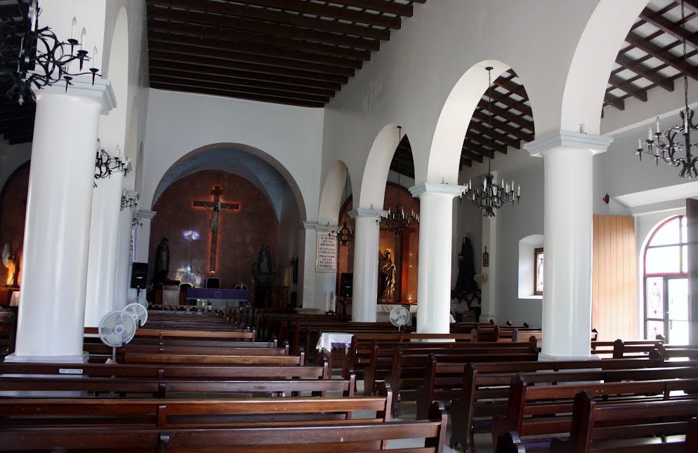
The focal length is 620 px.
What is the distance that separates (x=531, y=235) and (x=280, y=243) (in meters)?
10.3

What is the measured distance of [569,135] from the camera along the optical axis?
6.17m

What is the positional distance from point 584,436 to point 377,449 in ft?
3.69

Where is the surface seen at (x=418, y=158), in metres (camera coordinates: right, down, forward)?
(1.09, -1.07, 9.69)

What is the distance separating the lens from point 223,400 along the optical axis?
9.45 ft

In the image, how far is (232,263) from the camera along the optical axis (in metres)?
21.9

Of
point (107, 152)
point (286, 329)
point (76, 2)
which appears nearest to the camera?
point (76, 2)

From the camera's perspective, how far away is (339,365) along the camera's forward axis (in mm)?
10296

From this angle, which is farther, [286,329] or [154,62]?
[154,62]

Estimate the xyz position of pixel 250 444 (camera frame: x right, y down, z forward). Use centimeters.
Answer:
(-39, 87, 244)

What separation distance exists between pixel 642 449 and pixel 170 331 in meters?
5.60

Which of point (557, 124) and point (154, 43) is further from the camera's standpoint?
point (154, 43)

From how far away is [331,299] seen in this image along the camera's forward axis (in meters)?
15.1

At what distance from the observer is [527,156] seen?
582 inches

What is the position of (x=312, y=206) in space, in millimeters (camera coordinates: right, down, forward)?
(-909, -503, 15512)

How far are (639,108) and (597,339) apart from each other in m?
4.41

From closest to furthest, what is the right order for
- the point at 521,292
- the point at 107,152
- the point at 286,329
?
the point at 107,152
the point at 286,329
the point at 521,292

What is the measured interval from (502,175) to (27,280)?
13.1 m

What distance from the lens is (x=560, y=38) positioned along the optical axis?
637cm

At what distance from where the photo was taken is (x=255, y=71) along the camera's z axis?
42.8 feet

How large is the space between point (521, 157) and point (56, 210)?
12080 mm

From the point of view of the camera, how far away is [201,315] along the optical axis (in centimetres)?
1274

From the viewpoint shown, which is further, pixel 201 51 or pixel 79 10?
pixel 201 51
